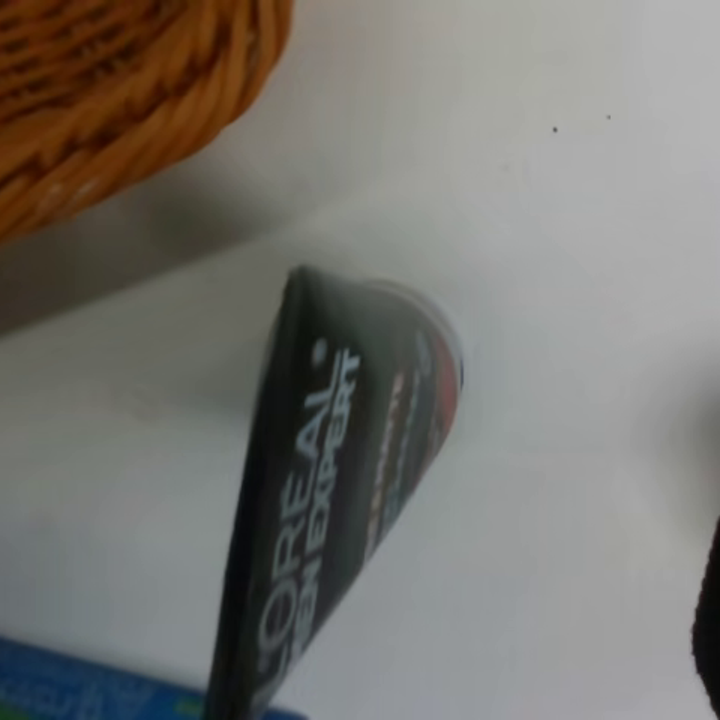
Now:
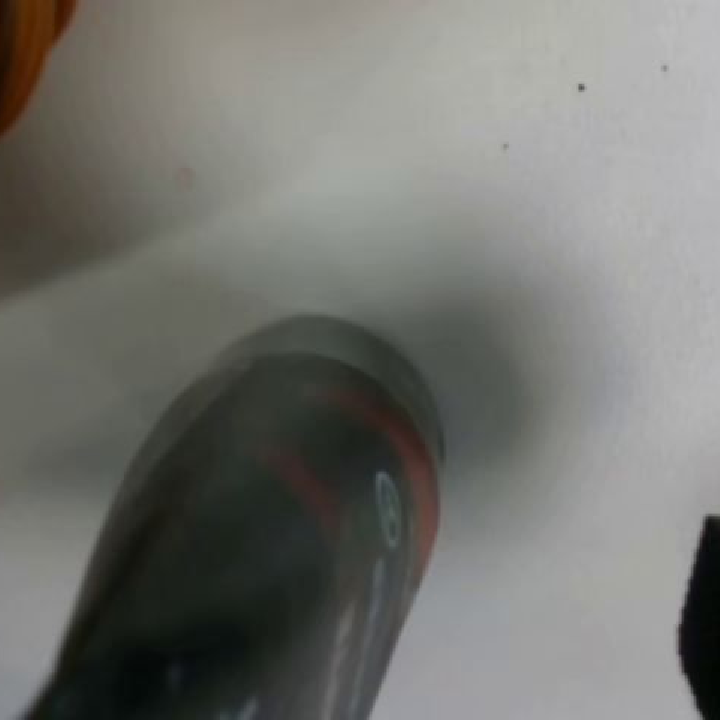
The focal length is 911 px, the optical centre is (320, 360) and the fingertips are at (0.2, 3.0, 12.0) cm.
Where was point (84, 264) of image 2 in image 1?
[224, 247]
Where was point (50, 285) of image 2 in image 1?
[199, 262]
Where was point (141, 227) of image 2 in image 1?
[265, 221]
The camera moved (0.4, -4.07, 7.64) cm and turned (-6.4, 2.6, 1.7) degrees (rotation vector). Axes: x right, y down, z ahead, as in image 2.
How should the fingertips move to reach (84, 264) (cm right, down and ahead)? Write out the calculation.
Match in image 1: (224, 247)
Lens distortion: small
Corrected for the turn = (224, 247) rotated by (6.4, -2.6, -1.7) degrees = (175, 144)
Parallax in y = 144 - 264 = -120 px
Pixels from centre = 144 - 360 = -216 px
Depth = (focal length * move down - pixels from centre * move ahead) / parallax = (911 * (-4.07) - (-216) * 7.64) / (-120) = (-3707.77 - (-1650.24)) / (-120) = -2057.53 / (-120) = 17.1 cm
Right of the camera = (x - centre x) * depth / focal length = (84 - 320) * 17.1 / 911 = -4.4 cm
Down from the camera = (y - centre y) * depth / focal length = (264 - 360) * 17.1 / 911 = -1.8 cm
Offset = (right, down, depth) - fingertips = (-4.4, -1.8, 17.1) - (0.2, 3.0, 12.0) = (-4.6, -4.8, 5.1) cm
Would the fingertips close on that exact spot? no
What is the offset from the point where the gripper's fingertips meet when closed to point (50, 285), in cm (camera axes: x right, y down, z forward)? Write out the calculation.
Match in image 1: (199, 262)
Lens distortion: small
Corrected for the turn = (199, 262) rotated by (6.4, -2.6, -1.7) degrees = (150, 161)
Parallax in y = 161 - 285 = -124 px
Pixels from centre = 161 - 360 = -199 px
Depth = (focal length * move down - pixels from centre * move ahead) / parallax = (911 * (-4.07) - (-199) * 7.64) / (-124) = (-3707.77 - (-1520.36)) / (-124) = -2187.41 / (-124) = 17.6 cm
Right of the camera = (x - centre x) * depth / focal length = (50 - 320) * 17.6 / 911 = -5.2 cm
Down from the camera = (y - centre y) * depth / focal length = (285 - 360) * 17.6 / 911 = -1.4 cm
Offset = (right, down, depth) - fingertips = (-5.2, -1.4, 17.6) - (0.2, 3.0, 12.0) = (-5.4, -4.4, 5.6) cm
Would the fingertips close on that exact spot? no
